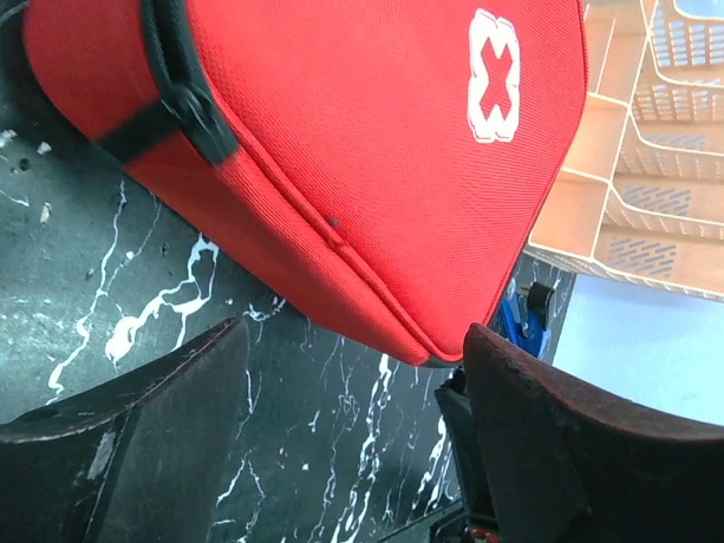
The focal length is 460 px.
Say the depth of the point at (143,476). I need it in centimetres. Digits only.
8.0

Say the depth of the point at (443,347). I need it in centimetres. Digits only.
24.0

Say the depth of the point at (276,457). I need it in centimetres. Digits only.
30.4

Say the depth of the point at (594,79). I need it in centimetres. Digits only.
46.7

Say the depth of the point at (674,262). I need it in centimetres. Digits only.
65.1

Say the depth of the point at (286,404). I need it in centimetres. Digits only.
30.1

